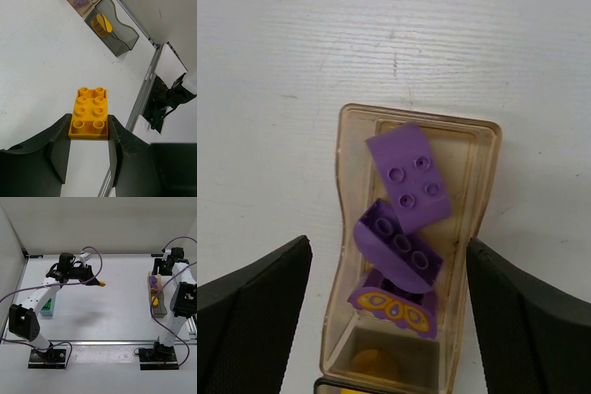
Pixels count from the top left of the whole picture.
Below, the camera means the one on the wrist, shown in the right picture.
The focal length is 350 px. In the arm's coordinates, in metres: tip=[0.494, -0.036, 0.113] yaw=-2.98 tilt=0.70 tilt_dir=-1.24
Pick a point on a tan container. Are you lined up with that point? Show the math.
Tan container: pixel (487, 165)
Going straight down, the gripper lands at: (405, 215)
Error right in the image ≈ 0.048 m
Error up in the image ≈ 0.028 m
Image right, in the arm's axes = (cos(yaw), sin(yaw)) = (cos(-2.98), sin(-2.98)) = (-0.987, -0.161)
Image up, in the arm's axes = (-sin(yaw), cos(yaw)) = (0.161, -0.987)
Move = error right * image right + error up * image up = 0.048 * (-0.987, -0.161) + 0.028 * (0.161, -0.987) = (-0.043, -0.035) m
Target = tip + move = (0.494, -0.036) + (-0.043, -0.035) = (0.451, -0.071) m
Distance to move = sqrt((-0.043)^2 + (-0.035)^2) = 0.055 m
Lined up (within 0.02 m)? 0.055 >= 0.02, so no
